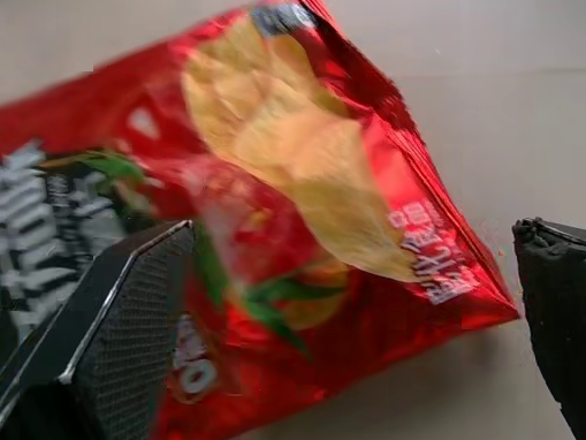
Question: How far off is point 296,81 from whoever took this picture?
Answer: About 6 inches.

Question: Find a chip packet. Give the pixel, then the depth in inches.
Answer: 257,235, 5 inches

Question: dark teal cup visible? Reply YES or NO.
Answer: NO.

